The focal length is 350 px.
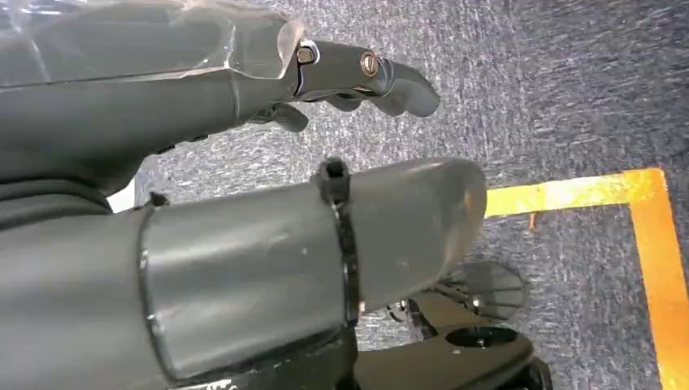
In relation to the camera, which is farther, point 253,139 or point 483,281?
point 253,139

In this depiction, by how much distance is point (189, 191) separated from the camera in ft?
2.99

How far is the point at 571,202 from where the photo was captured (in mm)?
517

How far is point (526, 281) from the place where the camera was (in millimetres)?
540

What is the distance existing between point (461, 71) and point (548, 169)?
22.1 centimetres

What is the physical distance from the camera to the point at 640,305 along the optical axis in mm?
474

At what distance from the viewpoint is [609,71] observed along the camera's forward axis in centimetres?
50.4

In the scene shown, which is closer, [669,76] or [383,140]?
[669,76]

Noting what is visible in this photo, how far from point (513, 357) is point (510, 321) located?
39.5cm

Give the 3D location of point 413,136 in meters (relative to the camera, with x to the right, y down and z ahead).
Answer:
(0.115, -0.110, 0.640)

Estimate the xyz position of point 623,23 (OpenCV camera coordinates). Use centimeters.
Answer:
(39.7, -25.2, 50.0)

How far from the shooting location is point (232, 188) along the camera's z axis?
2.761ft

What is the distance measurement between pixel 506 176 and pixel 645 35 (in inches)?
10.50

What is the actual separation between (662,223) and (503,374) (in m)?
0.45

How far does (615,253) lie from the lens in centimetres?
48.9

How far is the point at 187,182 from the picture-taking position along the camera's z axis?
3.006 feet

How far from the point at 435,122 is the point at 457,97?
0.05 m

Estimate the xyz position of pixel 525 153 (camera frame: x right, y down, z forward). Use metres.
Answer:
(0.278, -0.068, 0.551)

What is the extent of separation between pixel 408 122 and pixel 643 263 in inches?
16.28

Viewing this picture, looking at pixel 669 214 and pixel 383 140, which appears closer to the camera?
pixel 669 214

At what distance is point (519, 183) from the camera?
0.55 metres
